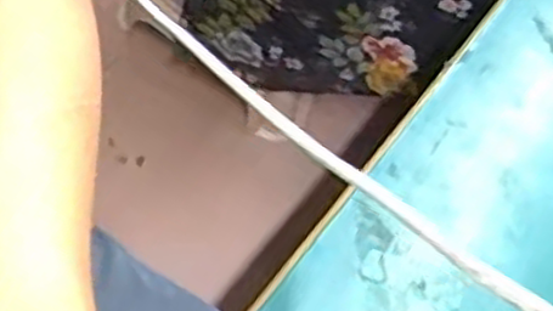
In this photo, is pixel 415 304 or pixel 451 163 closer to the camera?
pixel 415 304

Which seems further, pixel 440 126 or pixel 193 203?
pixel 193 203

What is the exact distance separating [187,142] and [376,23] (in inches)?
13.50

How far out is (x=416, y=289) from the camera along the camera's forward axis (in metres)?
0.402

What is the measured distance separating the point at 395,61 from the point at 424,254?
63.4 cm

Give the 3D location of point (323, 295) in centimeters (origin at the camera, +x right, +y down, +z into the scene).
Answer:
(2.2, 6.5, 39.5)

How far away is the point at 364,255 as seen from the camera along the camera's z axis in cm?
40.5

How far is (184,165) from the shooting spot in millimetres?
1172

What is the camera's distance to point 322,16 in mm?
995

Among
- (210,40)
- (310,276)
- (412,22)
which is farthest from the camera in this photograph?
(210,40)

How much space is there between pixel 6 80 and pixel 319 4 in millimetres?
691

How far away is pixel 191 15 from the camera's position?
108.8cm

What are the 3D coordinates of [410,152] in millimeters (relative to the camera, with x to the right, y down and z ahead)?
(70, -2, 441)

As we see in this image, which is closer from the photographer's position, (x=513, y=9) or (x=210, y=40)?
(x=513, y=9)

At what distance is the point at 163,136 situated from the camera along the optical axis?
3.858 feet

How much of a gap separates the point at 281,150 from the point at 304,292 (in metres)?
0.755

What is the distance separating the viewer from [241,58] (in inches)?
43.52

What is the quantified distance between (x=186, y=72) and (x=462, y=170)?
770 mm

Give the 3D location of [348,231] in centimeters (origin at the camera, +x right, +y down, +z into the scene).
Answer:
(3.5, 3.7, 41.1)

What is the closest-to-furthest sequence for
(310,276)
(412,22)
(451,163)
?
(310,276) → (451,163) → (412,22)

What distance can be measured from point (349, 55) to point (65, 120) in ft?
2.413

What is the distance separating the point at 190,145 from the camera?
1.170m

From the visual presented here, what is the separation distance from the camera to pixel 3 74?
12.79 inches
